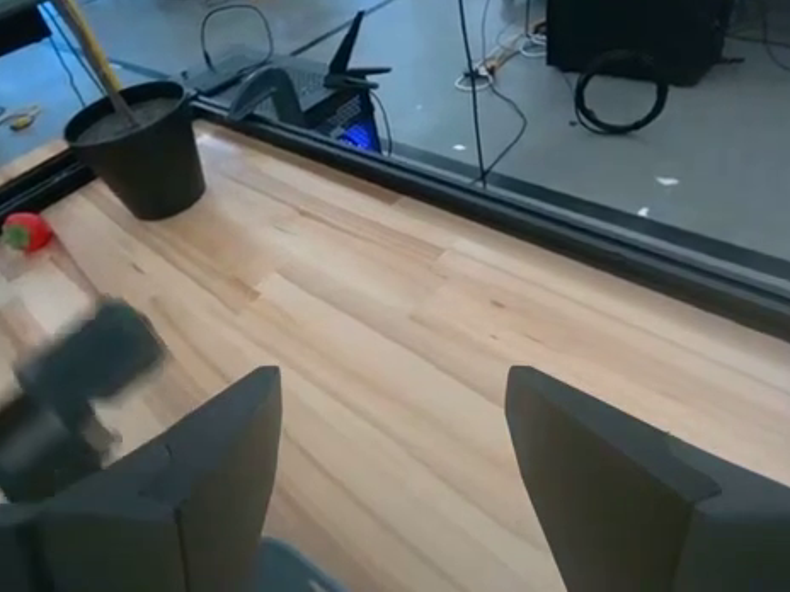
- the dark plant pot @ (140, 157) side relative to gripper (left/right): left
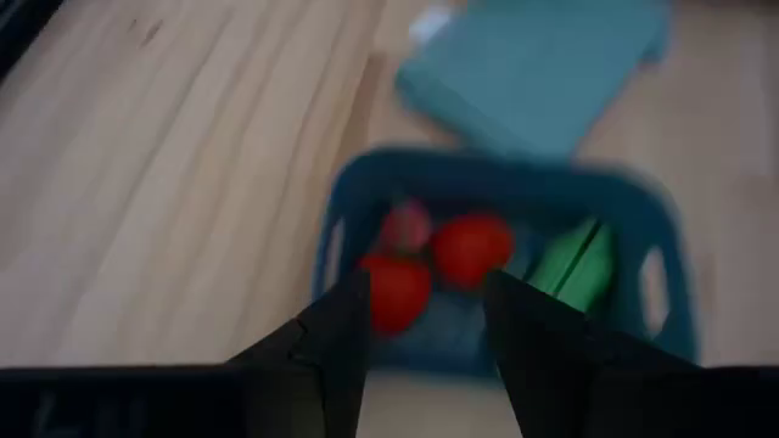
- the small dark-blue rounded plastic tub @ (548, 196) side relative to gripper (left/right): right
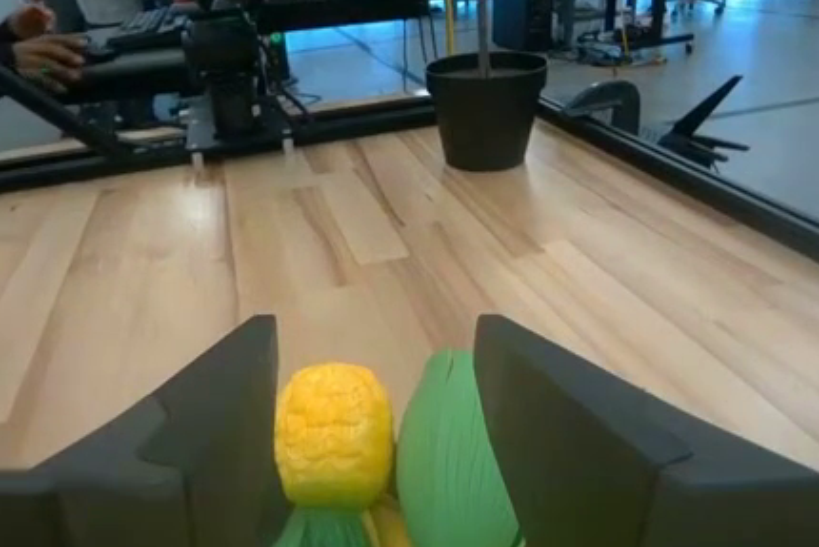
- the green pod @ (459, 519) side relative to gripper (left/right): right
